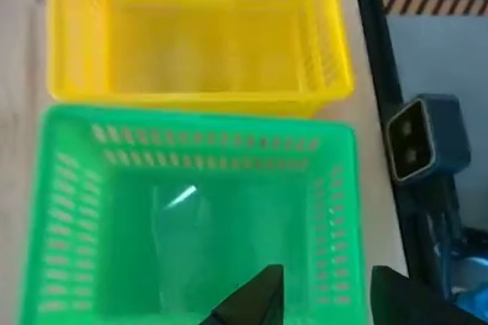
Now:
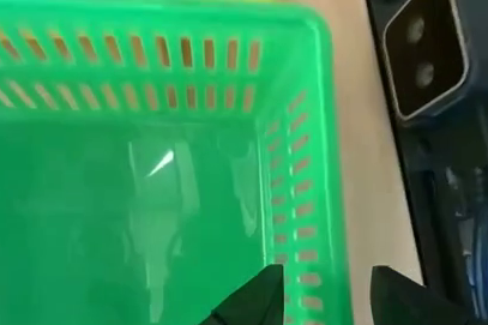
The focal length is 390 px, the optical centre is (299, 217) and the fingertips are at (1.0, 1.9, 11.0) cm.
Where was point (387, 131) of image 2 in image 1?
[388, 185]
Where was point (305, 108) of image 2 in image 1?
[341, 176]
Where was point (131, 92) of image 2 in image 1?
[234, 160]
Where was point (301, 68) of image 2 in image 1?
[338, 154]
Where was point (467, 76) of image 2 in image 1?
[434, 161]
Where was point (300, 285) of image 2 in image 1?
[335, 277]
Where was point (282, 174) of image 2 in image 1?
[324, 213]
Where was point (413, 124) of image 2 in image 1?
[404, 183]
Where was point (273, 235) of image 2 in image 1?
[317, 248]
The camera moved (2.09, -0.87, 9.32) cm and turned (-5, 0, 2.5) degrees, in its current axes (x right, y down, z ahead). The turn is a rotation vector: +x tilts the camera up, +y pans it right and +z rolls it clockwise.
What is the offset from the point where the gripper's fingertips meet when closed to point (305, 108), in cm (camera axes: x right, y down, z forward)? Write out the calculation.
Match in image 1: (341, 176)
Lens distortion: small
Without the rotation = (341, 176) rotated by (5, 0, -2.5) degrees = (339, 139)
Parallax in x = 339 − 305 = 34 px
Pixels from centre = 339 − 299 = 40 px
Depth = (focal length × move right − pixels from centre × move ahead) ÷ parallax = (390 × 2.09 − 40 × 9.32) ÷ 34 = (815.1 − 372.8) ÷ 34 = 442.3 ÷ 34 = 13.0 cm
Right of the camera = (x − centre x) × depth ÷ focal length = (305 − 299) × 13.0 ÷ 390 = 0.2 cm
Down from the camera = (y − centre y) × depth ÷ focal length = (108 − 217) × 13.0 ÷ 390 = -3.6 cm
From the fingertips = (right, down, depth) − fingertips = (0.2, -3.6, 13.0) − (1.0, 1.9, 11.0) = (-0.8, -5.5, 2.0) cm
Between the fingers? no
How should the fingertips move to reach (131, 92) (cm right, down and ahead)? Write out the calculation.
Match in image 1: (234, 160)
Lens distortion: small
Without the rotation = (234, 160) rotated by (5, 0, -2.5) degrees = (230, 128)
Parallax in x = 230 − 131 = 99 px
Pixels from centre = 230 − 299 = -69 px
Depth = (focal length × move right − pixels from centre × move ahead) ÷ parallax = (390 × 2.09 − (-69) × 9.32) ÷ 99 = (815.1 − (-643.08)) ÷ 99 = 1458.18 ÷ 99 = 14.7 cm
Right of the camera = (x − centre x) × depth ÷ focal length = (131 − 299) × 14.7 ÷ 390 = -6.3 cm
Down from the camera = (y − centre y) × depth ÷ focal length = (92 − 217) × 14.7 ÷ 390 = -4.7 cm
From the fingertips = (right, down, depth) − fingertips = (-6.3, -4.7, 14.7) − (1.0, 1.9, 11.0) = (-7.3, -6.6, 3.7) cm
Between the fingers? no
